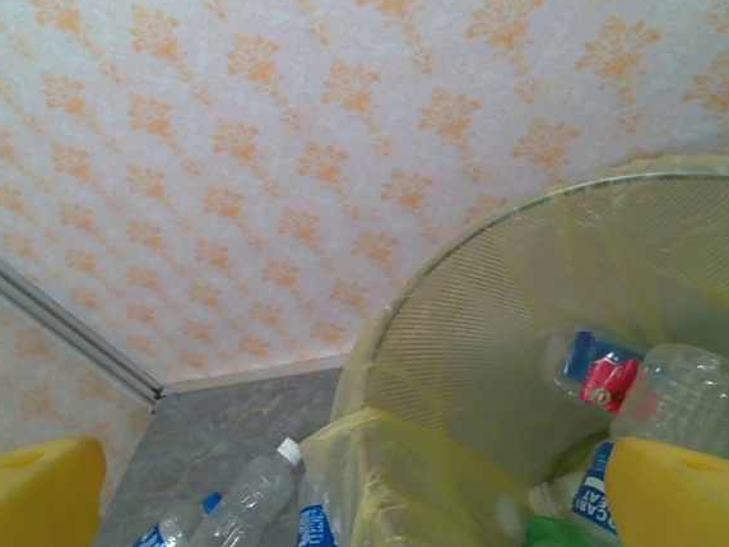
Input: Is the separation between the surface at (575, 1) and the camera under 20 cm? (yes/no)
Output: No
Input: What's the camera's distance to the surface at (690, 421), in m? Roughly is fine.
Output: 0.28 m
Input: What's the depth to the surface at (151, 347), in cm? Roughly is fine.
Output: 86 cm
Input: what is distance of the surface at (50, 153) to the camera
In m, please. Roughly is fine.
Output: 0.58 m
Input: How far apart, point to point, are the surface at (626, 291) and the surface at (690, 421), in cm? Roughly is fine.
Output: 10 cm
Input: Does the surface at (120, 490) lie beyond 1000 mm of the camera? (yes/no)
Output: No
